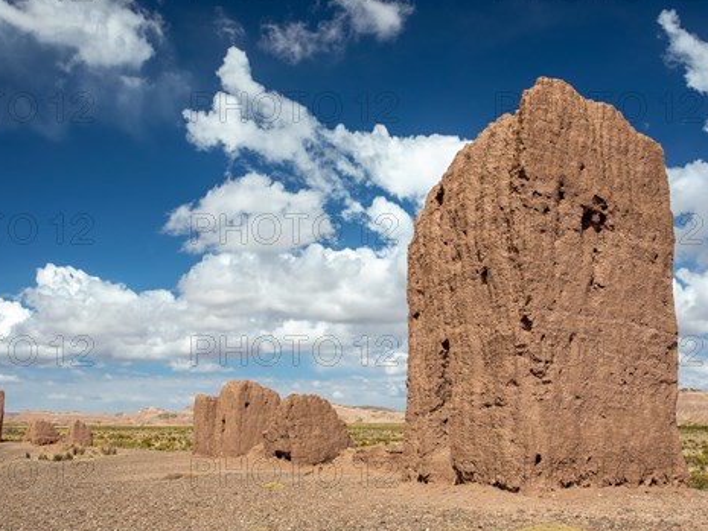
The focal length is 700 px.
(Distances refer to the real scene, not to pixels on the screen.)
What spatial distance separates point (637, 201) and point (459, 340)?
4.85 metres

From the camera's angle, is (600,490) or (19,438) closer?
(600,490)

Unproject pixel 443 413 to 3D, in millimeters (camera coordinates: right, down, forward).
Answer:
(2018, 3319, 15684)

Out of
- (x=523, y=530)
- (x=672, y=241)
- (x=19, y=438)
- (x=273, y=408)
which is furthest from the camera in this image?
(x=19, y=438)

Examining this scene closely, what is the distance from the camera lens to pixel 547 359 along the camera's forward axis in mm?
13080

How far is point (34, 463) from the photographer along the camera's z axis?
2816 centimetres

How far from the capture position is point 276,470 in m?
22.4

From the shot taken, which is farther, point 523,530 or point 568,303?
point 568,303

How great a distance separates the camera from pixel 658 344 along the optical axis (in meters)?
14.6

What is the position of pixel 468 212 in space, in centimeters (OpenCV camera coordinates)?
(245, -114, 1502)

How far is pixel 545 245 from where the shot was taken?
44.4 feet

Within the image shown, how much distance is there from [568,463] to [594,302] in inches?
125

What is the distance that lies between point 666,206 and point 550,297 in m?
4.29

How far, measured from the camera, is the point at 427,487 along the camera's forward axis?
49.0ft

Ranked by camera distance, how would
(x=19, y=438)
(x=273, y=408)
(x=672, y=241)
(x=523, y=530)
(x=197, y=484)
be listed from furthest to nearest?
(x=19, y=438), (x=273, y=408), (x=197, y=484), (x=672, y=241), (x=523, y=530)

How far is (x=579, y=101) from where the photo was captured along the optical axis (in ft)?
48.0

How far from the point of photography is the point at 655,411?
14303 millimetres

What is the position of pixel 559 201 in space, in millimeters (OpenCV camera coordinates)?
(4082, -1269, 13950)

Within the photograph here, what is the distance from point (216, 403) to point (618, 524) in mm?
19622

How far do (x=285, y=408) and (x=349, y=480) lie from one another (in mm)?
4952

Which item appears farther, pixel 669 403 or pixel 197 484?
pixel 197 484

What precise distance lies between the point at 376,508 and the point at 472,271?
514 cm

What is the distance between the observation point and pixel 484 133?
50.9 ft
